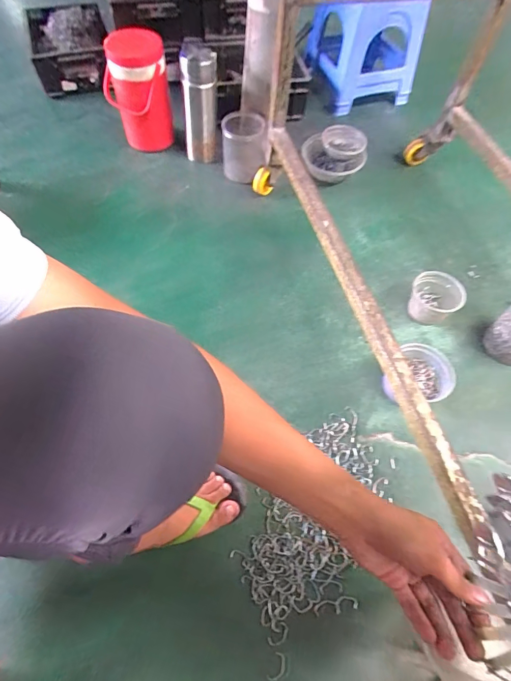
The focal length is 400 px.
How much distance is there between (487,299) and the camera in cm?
91.0

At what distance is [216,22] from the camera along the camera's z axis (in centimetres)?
120.7

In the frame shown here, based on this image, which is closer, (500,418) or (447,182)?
(500,418)

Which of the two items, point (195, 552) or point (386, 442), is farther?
point (386, 442)

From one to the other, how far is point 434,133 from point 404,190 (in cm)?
16.8

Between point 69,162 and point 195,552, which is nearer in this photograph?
point 195,552

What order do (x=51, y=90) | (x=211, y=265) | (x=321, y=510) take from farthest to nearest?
(x=51, y=90) > (x=211, y=265) > (x=321, y=510)

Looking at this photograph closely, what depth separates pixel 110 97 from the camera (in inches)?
40.06

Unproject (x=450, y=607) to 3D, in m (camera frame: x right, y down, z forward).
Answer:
(0.188, 0.258, 0.384)

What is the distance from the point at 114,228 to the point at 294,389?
633 millimetres

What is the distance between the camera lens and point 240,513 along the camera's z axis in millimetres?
624

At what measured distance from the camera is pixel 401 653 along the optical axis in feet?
1.877

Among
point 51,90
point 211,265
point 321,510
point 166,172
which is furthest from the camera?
point 51,90

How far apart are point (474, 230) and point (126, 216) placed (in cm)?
88.2

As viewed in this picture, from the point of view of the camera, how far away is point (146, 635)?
1.885 feet

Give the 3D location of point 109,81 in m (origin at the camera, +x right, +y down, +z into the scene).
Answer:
(-0.370, -0.654, 1.004)

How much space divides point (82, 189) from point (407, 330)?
89.2 centimetres

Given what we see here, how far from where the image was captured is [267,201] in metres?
1.039

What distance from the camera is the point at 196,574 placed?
60.8 centimetres

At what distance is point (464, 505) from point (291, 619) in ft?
0.978

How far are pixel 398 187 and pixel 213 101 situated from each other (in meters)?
0.553

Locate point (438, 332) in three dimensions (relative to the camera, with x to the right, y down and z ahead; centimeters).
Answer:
(39.3, -1.8, 85.4)

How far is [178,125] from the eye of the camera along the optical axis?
3.842 feet
